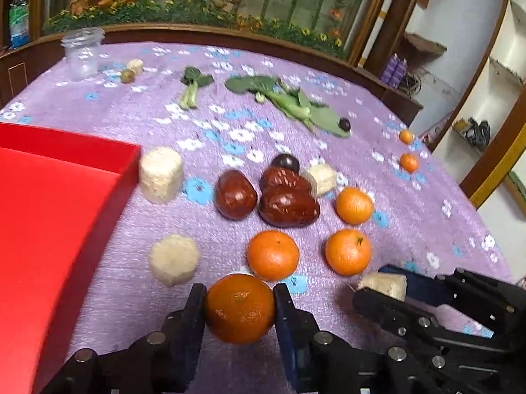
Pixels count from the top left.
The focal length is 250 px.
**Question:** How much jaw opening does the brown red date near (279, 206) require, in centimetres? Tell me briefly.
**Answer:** 3.1 centimetres wide.

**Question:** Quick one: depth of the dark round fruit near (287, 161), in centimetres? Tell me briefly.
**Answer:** It's about 22.1 centimetres away.

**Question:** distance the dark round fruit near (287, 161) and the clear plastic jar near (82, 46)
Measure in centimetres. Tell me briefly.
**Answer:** Roughly 37.9 centimetres.

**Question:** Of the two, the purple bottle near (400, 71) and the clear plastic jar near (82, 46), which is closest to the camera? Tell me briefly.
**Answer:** The clear plastic jar is nearer.

